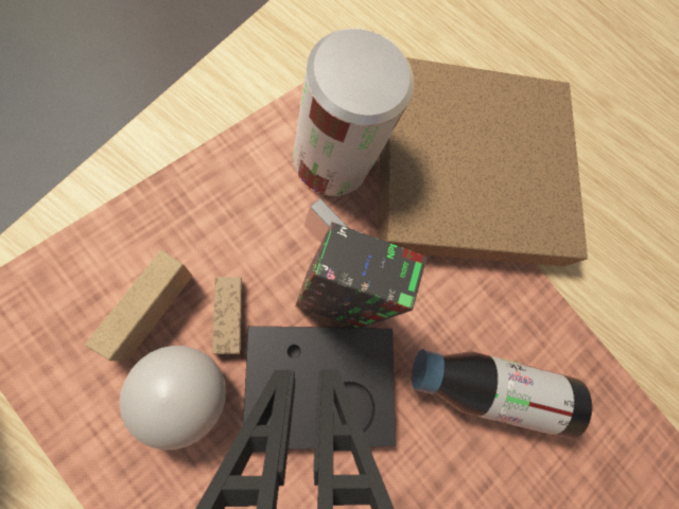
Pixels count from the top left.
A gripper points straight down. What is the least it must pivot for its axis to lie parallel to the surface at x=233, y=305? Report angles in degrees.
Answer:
89 degrees
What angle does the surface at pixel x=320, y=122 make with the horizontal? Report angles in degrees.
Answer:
90 degrees
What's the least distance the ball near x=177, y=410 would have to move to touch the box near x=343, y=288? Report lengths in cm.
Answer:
6.9 centimeters
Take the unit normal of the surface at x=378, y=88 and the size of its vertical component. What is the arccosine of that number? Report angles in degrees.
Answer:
0 degrees
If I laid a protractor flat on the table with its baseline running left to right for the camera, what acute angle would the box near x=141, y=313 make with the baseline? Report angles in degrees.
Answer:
58 degrees
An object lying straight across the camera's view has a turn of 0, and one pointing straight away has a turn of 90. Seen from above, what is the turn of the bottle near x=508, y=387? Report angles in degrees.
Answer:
13 degrees
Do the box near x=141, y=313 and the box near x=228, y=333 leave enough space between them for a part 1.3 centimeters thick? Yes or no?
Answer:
Yes
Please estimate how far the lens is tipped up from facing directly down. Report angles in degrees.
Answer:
17 degrees
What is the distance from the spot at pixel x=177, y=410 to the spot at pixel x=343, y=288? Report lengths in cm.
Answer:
12.3 centimeters
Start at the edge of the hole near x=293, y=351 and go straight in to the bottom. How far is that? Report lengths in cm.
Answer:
1.1 centimeters
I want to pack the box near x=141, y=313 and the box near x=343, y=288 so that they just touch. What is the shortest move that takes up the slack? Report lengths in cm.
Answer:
8.1 centimeters
